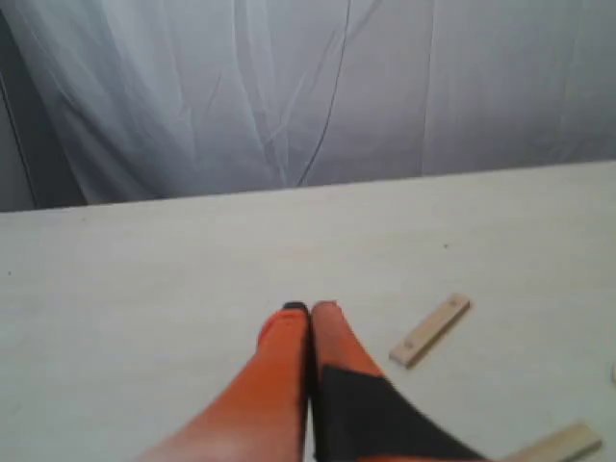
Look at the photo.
Prompt: Splitting the image with a vertical line between the cut-off stick at pixel (558, 445) and the marked stick at pixel (429, 330), is the cut-off stick at pixel (558, 445) in the right or left part?
Response: Right.

Prompt: If the marked stick at pixel (429, 330) were nudged slightly leftward in the image, would it get farther sideways from the cut-off stick at pixel (558, 445)?
Response: Yes.

